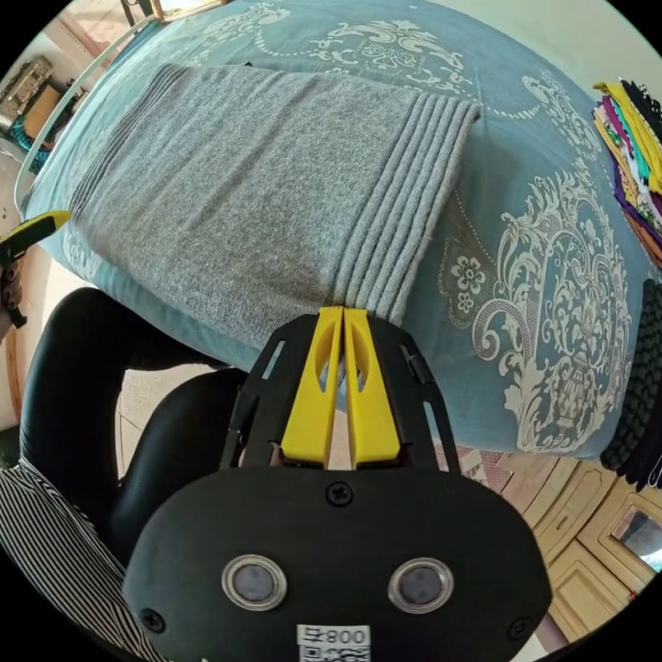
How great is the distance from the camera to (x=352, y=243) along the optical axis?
0.161 m

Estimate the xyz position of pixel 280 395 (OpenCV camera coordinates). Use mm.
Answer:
(-17, 22, 75)

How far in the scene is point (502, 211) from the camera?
193 mm

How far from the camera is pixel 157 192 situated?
169 millimetres

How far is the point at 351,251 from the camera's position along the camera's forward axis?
161mm

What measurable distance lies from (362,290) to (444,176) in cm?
12.0

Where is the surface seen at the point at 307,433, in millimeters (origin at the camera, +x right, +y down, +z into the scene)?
(-7, 31, 66)

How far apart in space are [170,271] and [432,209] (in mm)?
215

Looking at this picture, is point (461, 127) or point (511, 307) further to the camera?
point (511, 307)

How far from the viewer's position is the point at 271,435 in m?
0.065

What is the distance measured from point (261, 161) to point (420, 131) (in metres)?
0.151

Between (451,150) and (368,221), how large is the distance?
10.8 cm

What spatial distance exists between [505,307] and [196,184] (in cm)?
33.2

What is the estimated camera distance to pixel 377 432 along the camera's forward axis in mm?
66

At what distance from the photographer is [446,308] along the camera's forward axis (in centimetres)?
19.8

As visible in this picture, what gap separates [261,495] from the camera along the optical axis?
4.6 centimetres

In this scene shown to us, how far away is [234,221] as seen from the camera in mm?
166

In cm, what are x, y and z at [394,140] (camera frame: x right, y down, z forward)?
(5.7, -17.3, 16.0)

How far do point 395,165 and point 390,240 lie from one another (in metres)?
0.075
